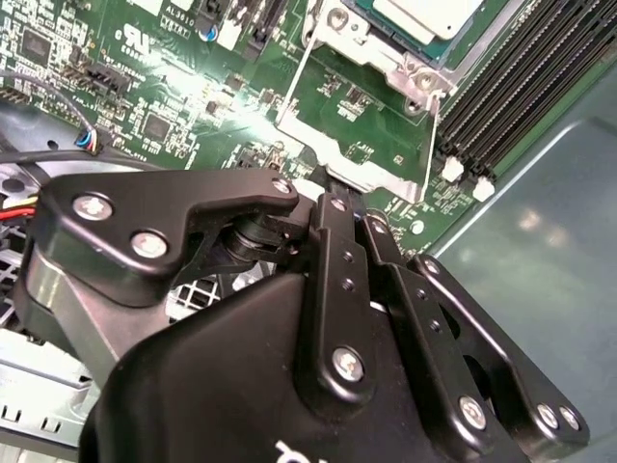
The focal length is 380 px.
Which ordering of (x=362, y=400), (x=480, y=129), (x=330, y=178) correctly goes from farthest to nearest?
(x=480, y=129) > (x=330, y=178) > (x=362, y=400)

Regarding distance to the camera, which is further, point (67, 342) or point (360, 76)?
point (360, 76)

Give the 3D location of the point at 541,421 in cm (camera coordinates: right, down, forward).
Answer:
(5.3, 4.3, 8.5)

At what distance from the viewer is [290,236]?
119 millimetres

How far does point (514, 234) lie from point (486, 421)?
0.128 metres

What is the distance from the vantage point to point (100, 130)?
0.188 m

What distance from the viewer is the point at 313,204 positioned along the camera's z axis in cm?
13.6

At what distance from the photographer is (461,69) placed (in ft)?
0.550

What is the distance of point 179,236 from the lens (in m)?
0.077

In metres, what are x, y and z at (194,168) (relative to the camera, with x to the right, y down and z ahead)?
(-0.059, -0.032, 0.200)

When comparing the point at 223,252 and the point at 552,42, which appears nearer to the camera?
the point at 223,252

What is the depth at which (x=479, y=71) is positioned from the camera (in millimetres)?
168

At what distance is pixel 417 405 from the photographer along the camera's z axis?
0.075 meters

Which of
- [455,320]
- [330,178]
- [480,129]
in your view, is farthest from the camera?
[480,129]

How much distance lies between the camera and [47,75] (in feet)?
0.572

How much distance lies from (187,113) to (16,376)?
0.144 meters

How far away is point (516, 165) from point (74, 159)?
21.9 cm

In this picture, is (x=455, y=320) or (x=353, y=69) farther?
(x=353, y=69)

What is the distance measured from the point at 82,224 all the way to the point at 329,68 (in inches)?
5.34

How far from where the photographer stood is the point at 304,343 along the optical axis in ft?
0.233

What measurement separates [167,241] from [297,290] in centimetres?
3.1

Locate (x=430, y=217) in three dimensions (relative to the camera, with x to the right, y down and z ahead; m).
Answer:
(0.069, -0.007, 0.214)

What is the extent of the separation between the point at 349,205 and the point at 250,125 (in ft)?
0.257
